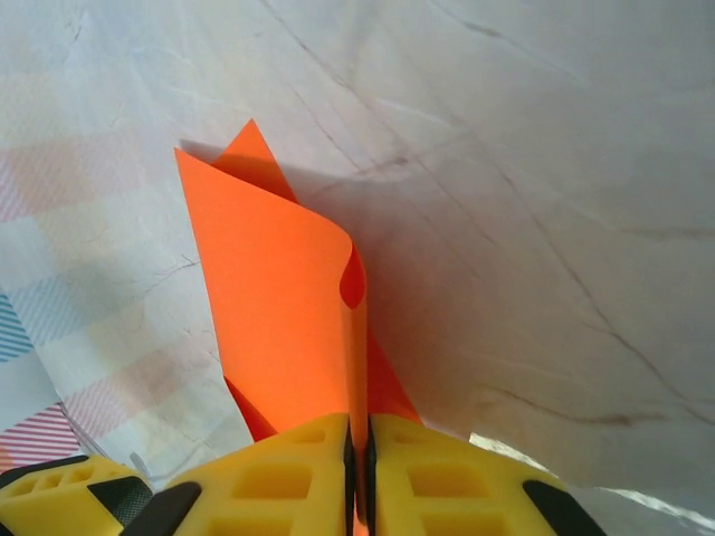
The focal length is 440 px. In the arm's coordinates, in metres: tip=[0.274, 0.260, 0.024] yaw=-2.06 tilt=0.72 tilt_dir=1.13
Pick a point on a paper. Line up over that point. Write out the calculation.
Paper: at (279, 302)
Spot straight below the gripper: (394, 402)
Offset right in the picture ≈ -0.037 m
Offset up in the picture ≈ 0.013 m
Picture right, in the arm's axes = (cos(yaw), sin(yaw)) = (cos(-2.06), sin(-2.06)) = (-0.470, -0.883)
Picture up, in the arm's axes = (-sin(yaw), cos(yaw)) = (0.883, -0.470)
Move = offset right × picture right + offset up × picture up = -0.037 × (-0.470, -0.883) + 0.013 × (0.883, -0.470) = (0.029, 0.027) m
Goal = tip + move = (0.274, 0.260) + (0.029, 0.027) = (0.303, 0.287) m
Distance to move = √(0.029² + 0.027²) = 0.040 m
Already lined up (within 0.02 m)? 0.040 ≥ 0.02, so no
